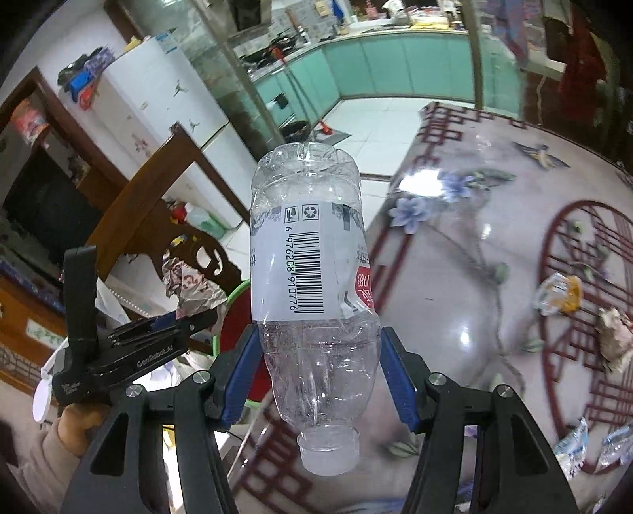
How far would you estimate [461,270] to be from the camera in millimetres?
253

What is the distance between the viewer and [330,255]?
11.2 centimetres

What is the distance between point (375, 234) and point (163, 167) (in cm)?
44.4

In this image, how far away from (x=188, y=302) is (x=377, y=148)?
1.768 metres

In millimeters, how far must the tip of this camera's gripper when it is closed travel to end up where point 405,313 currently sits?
159

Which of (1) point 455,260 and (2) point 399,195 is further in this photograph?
(2) point 399,195

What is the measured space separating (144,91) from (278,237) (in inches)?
57.16

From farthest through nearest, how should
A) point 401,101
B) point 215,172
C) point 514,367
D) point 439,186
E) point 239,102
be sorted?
1. point 401,101
2. point 239,102
3. point 215,172
4. point 439,186
5. point 514,367

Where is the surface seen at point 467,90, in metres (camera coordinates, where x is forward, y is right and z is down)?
(1.527, 1.434, -1.686)

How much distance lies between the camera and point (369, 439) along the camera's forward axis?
0.198 meters

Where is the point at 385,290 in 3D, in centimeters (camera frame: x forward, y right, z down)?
(27.6, 8.0, 2.7)

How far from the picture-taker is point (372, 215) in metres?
1.309

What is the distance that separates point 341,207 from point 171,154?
480 mm

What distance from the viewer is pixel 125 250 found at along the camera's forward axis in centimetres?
39.8

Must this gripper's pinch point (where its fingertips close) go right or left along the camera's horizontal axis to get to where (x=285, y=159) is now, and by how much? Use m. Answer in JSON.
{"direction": "left", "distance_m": 0.019}

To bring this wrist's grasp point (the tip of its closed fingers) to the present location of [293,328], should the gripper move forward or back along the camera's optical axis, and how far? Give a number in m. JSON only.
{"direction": "back", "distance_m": 0.021}

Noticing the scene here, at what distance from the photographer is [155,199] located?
1.375ft

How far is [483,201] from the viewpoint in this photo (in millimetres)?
284

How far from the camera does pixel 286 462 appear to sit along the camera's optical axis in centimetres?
20.7

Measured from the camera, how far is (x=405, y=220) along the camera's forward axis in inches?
12.42

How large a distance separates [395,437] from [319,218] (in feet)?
0.726

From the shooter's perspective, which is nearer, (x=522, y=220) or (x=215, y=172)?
(x=522, y=220)

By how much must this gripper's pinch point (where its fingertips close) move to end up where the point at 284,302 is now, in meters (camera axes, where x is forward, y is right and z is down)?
(-0.020, -0.016, -0.021)

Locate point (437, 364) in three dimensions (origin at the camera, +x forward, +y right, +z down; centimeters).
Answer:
(21.4, 12.3, 10.0)

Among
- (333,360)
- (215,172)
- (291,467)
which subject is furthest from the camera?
(215,172)

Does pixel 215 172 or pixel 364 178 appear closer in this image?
pixel 215 172

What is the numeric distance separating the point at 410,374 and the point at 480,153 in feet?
1.419
